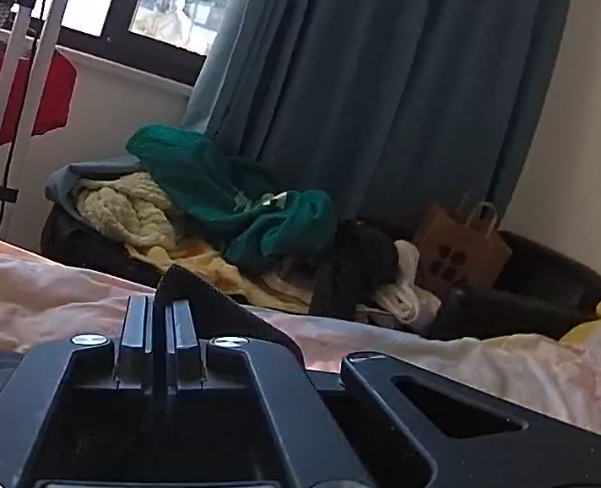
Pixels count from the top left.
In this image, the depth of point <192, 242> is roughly 1.55m.
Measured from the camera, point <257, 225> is 1.54m away.
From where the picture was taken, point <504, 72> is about 2.19m away.
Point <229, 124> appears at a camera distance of 1.77m.
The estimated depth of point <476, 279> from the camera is 1.97m.
